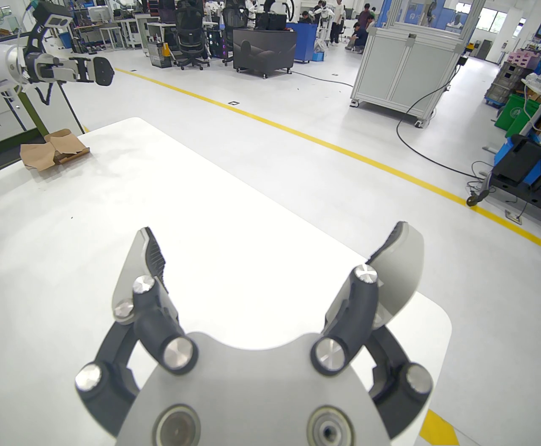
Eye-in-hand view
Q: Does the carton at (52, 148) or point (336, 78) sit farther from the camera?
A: point (336, 78)
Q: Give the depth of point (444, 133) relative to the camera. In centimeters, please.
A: 238.2 centimeters
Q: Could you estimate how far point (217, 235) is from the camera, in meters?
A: 0.379 meters
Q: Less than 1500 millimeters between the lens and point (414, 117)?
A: nope
